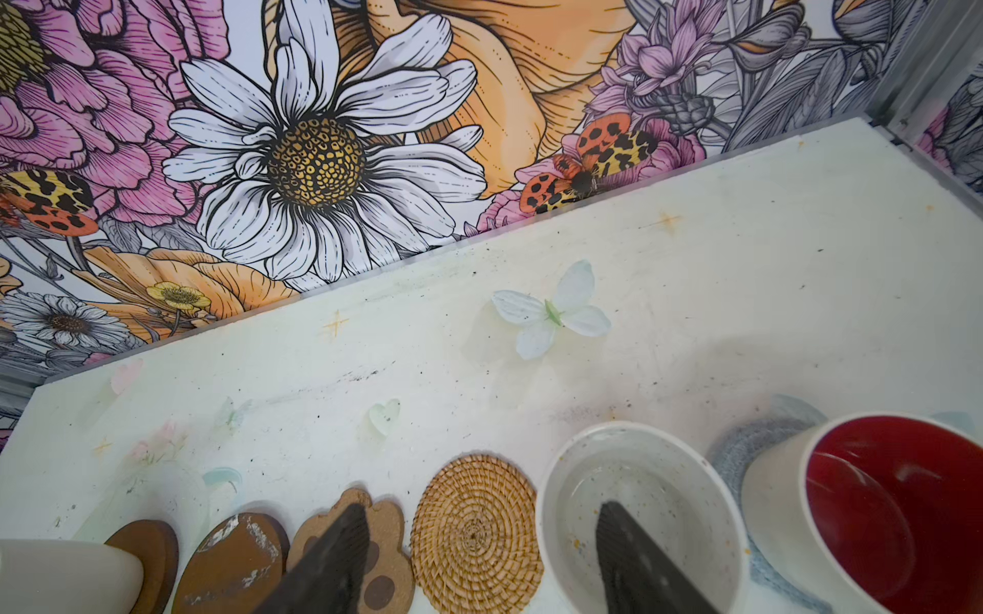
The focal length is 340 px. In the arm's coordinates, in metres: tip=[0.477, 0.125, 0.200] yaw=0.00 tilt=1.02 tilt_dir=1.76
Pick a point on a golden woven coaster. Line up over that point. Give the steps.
Golden woven coaster: at (472, 538)
Spot straight below the gripper: (531, 527)
Error right in the image: about -0.061 m
Error up in the image: about -0.005 m
Image right, in the arm's axes = (cos(yaw), sin(yaw)) = (cos(0.00), sin(0.00)) = (1.000, 0.000)
Image up, in the arm's axes = (-sin(yaw), cos(yaw)) = (0.000, 1.000)
Move = error right * image right + error up * image up = -0.061 * (1.000, 0.000) + (-0.005) * (0.000, 1.000) = (-0.061, -0.005) m
New position = tip + move = (0.477, 0.125) + (-0.061, -0.005) = (0.416, 0.120) m
Length of the move = sqrt((-0.061)^2 + (-0.005)^2) = 0.061 m
Already lined up (within 0.02 m)? 0.061 >= 0.02, so no
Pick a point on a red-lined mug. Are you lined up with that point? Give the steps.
Red-lined mug: at (861, 500)
Spot straight below the gripper: (531, 527)
Error right in the image: about 0.187 m
Error up in the image: about 0.013 m
Image right, in the arm's axes = (cos(yaw), sin(yaw)) = (cos(0.00), sin(0.00)) = (1.000, 0.000)
Image up, in the arm's axes = (-sin(yaw), cos(yaw)) = (0.000, 1.000)
Move = error right * image right + error up * image up = 0.187 * (1.000, 0.000) + 0.013 * (0.000, 1.000) = (0.187, 0.013) m
New position = tip + move = (0.477, 0.125) + (0.187, 0.013) = (0.664, 0.138) m
Length of the move = sqrt(0.187^2 + 0.013^2) = 0.187 m
Lined up (within 0.02 m)? 0.187 >= 0.02, so no
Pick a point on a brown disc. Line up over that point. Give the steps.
Brown disc: at (148, 538)
Spot straight below the gripper: (531, 527)
Error right in the image: about -0.391 m
Error up in the image: about -0.004 m
Image right, in the arm's axes = (cos(yaw), sin(yaw)) = (cos(0.00), sin(0.00)) = (1.000, 0.000)
Image up, in the arm's axes = (-sin(yaw), cos(yaw)) = (0.000, 1.000)
Move = error right * image right + error up * image up = -0.391 * (1.000, 0.000) + (-0.004) * (0.000, 1.000) = (-0.391, -0.004) m
New position = tip + move = (0.477, 0.125) + (-0.391, -0.004) = (0.086, 0.121) m
Length of the move = sqrt((-0.391)^2 + (-0.004)^2) = 0.391 m
Already lined up (within 0.02 m)? 0.391 >= 0.02, so no
